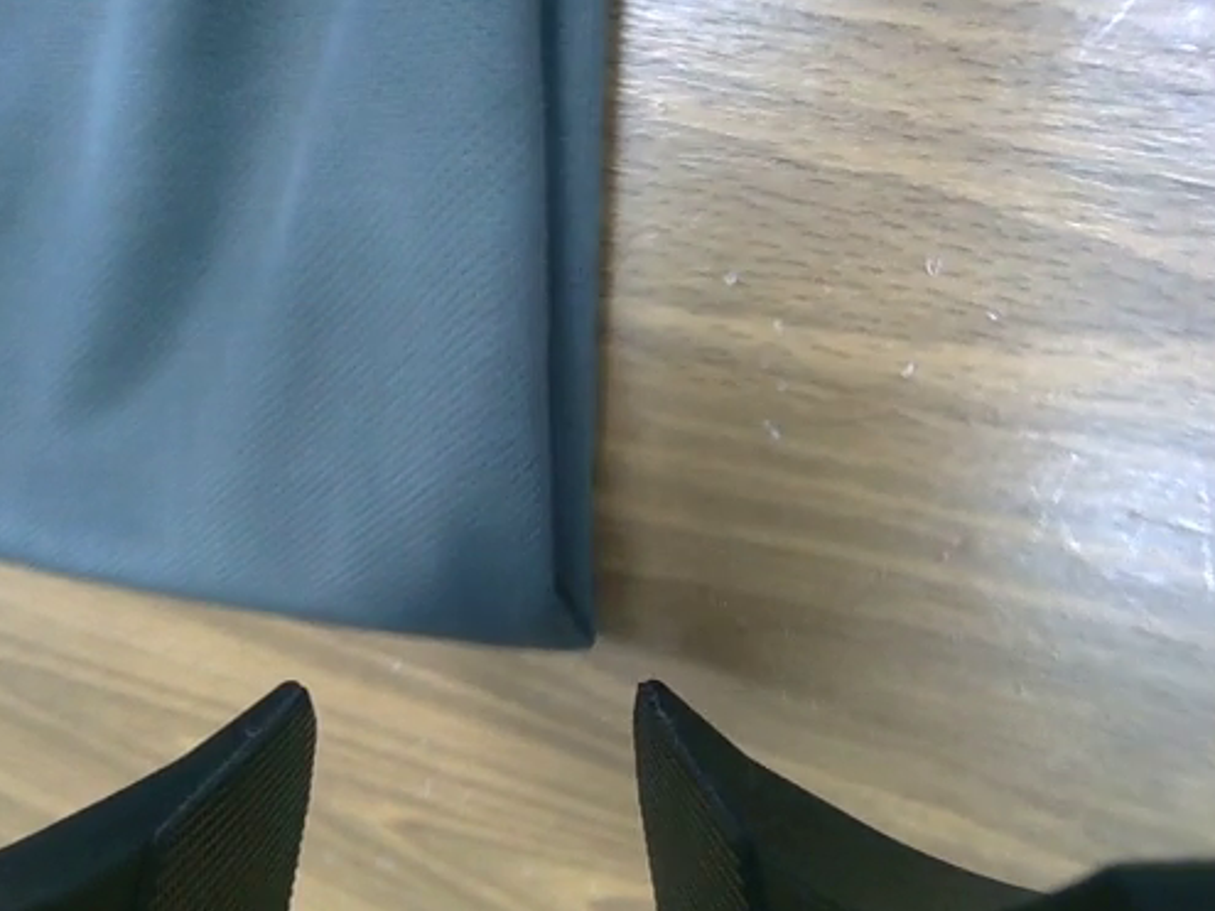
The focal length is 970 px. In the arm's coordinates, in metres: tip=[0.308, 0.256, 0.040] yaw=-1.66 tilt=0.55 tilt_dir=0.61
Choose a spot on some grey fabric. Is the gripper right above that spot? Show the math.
Grey fabric: at (175, 288)
Where the gripper would land: (502, 658)
Gap right in the picture ≈ -0.058 m
Gap up in the picture ≈ 0.057 m
Picture right, in the arm's axes = (cos(yaw), sin(yaw)) = (cos(-1.66), sin(-1.66)) = (-0.089, -0.996)
Picture up, in the arm's axes = (-sin(yaw), cos(yaw)) = (0.996, -0.089)
Move = gap right × picture right + gap up × picture up = -0.058 × (-0.089, -0.996) + 0.057 × (0.996, -0.089) = (0.062, 0.053) m
Target = tip + move = (0.308, 0.256) + (0.062, 0.053) = (0.370, 0.309) m
Distance to move = √(0.062² + 0.053²) = 0.082 m
Lined up (within 0.02 m)? 0.082 ≥ 0.02, so no
